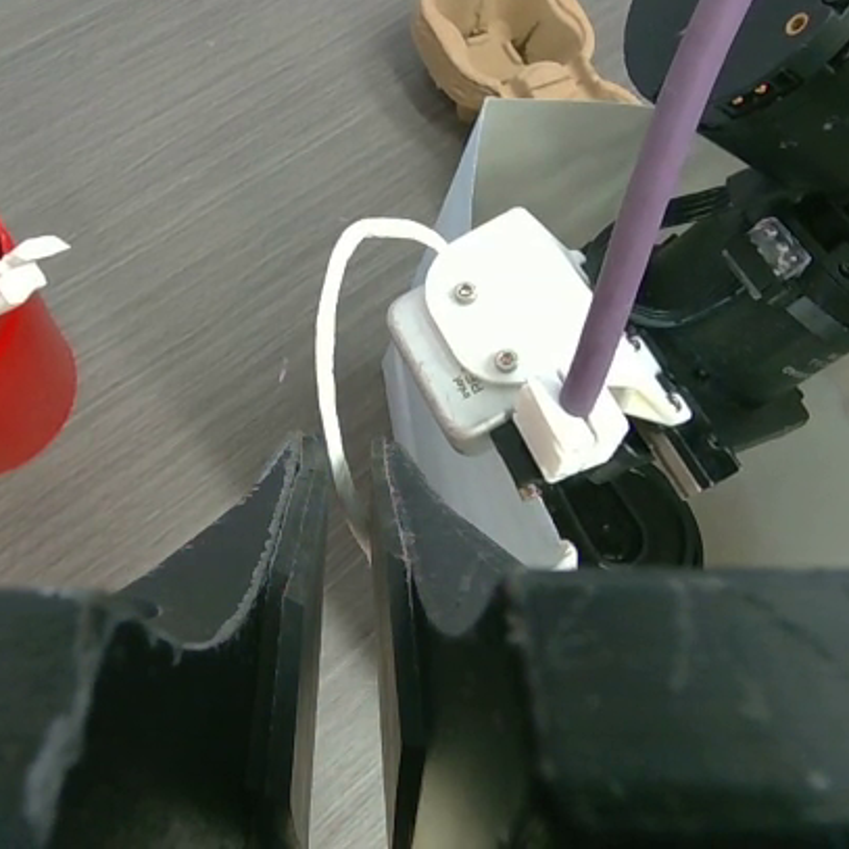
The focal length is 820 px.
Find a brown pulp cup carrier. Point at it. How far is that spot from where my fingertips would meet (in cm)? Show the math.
Where the fingertips would meet: at (344, 453), depth ≈ 14.9 cm
Brown pulp cup carrier: at (501, 30), depth ≈ 56.8 cm
Forward = object depth - fingertip depth = 56.8 - 14.9 = 41.9 cm
Right of the fingertips ≈ 10.0 cm
Down from the fingertips ≈ -24.3 cm
Straight-line distance = √(forward² + right² + down²) = √(41.9² + 10.0² + (-24.3)²) = 49.5 cm
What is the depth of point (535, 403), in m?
0.175
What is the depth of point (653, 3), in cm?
18.0
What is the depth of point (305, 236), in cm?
52.3
